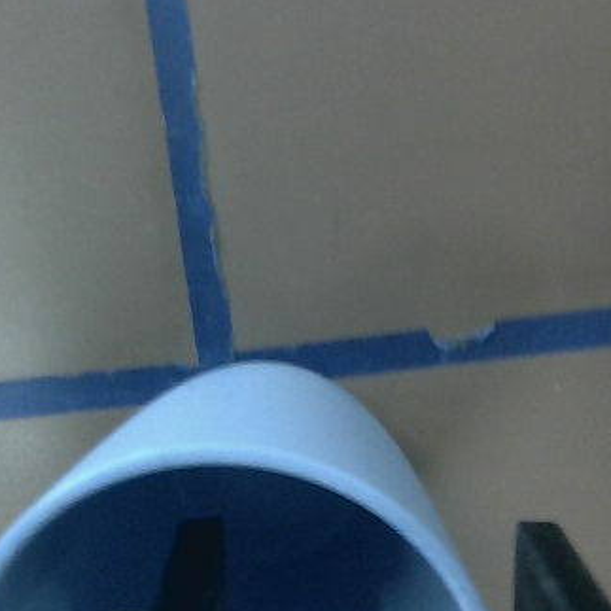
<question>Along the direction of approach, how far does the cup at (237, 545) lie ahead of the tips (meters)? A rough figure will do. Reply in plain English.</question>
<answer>To be level with the cup at (237, 545), the gripper must still advance 0.06 meters.</answer>
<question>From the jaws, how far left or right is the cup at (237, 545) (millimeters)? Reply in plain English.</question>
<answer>To be in line with the cup at (237, 545), the fingertips should slide 29 millimeters to the left.</answer>
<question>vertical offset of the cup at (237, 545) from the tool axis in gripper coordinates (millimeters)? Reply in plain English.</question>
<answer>The TCP, moving up or down in the gripper's own frame to center on the cup at (237, 545), needs to go 25 millimeters down.</answer>
